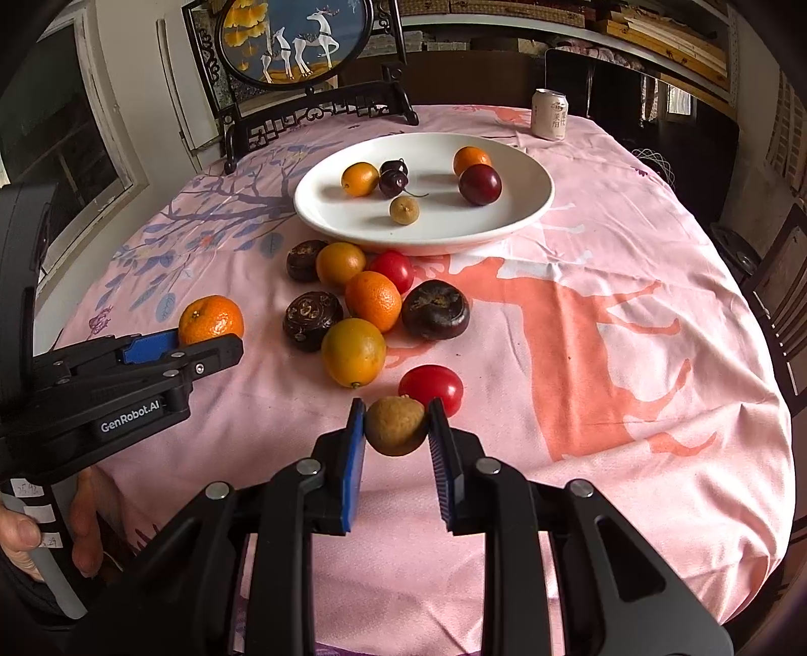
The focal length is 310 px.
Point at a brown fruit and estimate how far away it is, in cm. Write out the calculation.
Position in the image: (396, 424)
Opposite edges: (395, 396), (395, 456)
Apparent size = 456 − 396 = 60 px
Physical size ≈ 2.2 cm
Distance from the camera = focal length × physical size ÷ apparent size = 310 × 2.2 ÷ 60 = 11.4 cm
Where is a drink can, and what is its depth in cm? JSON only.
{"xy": [550, 105], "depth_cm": 36.6}
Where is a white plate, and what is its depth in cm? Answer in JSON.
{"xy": [449, 224], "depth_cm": 25.7}
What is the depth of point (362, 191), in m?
0.29
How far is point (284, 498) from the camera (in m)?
0.06
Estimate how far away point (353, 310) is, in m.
0.18
